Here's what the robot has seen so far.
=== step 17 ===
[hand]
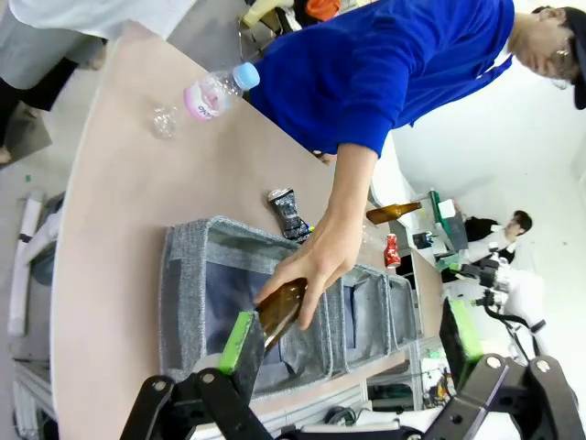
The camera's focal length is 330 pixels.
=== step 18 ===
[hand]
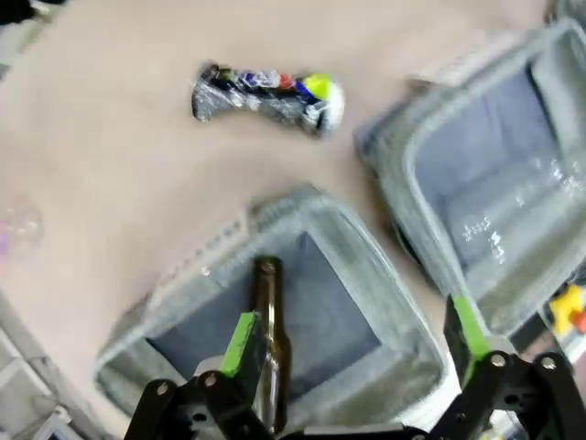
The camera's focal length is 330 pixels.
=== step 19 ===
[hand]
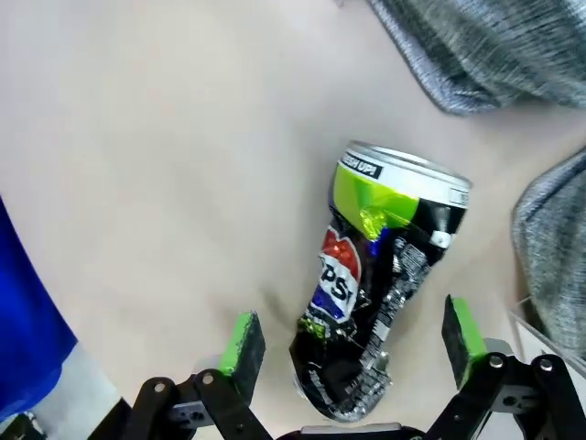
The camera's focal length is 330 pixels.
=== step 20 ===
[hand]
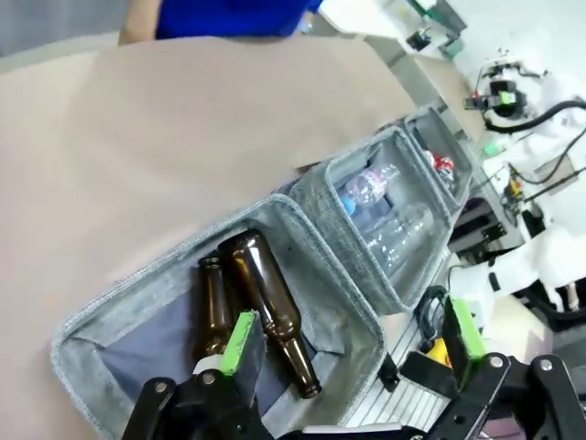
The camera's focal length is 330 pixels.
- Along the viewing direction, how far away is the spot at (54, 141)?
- 0.30m
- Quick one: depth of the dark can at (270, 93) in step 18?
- 0.26m
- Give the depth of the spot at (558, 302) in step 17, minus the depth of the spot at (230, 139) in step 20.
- 2.11m
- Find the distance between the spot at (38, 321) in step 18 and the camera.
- 0.32m
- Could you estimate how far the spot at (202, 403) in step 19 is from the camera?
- 0.09m
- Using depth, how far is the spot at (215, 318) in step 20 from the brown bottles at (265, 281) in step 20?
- 0.06m
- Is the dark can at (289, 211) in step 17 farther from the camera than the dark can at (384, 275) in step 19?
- yes
